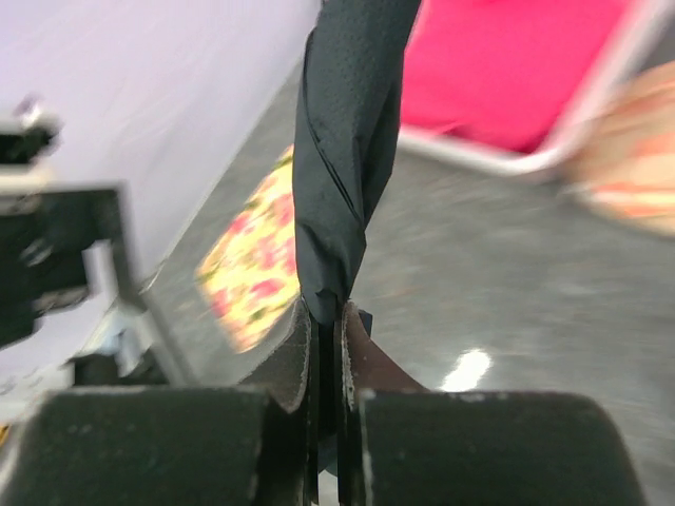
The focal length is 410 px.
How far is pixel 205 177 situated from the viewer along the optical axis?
840 millimetres

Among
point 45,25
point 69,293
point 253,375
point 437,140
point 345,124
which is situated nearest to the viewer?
point 253,375

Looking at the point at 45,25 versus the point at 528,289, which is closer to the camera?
the point at 528,289

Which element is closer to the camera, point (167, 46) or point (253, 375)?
point (253, 375)

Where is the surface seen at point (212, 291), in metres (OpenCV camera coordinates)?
(-0.204, 0.062, 0.683)

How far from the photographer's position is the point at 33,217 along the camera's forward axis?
32.4 cm

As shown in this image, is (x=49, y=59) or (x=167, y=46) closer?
(x=49, y=59)

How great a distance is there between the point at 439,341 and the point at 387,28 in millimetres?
377

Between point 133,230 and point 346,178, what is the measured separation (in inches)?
31.55

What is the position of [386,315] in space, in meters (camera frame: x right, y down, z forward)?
(0.060, 0.072, 0.484)

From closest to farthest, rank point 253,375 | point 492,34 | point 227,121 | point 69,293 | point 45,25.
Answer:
point 253,375 → point 69,293 → point 492,34 → point 45,25 → point 227,121

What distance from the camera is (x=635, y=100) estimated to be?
14.72 inches

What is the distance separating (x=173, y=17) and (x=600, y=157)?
0.67 metres

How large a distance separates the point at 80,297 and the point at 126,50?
0.50 metres

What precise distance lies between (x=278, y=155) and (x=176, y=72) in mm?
237

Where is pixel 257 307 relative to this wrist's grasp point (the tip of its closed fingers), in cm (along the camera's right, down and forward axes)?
(-11.3, 5.8, 45.9)

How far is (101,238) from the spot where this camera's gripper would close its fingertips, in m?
0.28

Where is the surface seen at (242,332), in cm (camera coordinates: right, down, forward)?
(-13.7, 11.6, 60.6)

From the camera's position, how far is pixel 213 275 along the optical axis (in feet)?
2.29

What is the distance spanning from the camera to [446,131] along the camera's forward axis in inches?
16.02

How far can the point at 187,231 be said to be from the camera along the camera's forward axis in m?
0.81

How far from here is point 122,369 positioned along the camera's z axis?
1.942 ft

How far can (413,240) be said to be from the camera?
0.50 metres

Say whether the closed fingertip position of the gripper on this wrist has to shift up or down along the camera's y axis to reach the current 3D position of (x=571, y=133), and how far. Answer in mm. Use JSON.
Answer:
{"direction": "up", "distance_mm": 117}

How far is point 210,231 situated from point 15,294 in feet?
1.48

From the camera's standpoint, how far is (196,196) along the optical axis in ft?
2.73

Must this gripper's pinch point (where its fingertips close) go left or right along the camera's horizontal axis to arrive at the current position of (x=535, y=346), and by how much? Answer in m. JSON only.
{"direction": "right", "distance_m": 0.188}
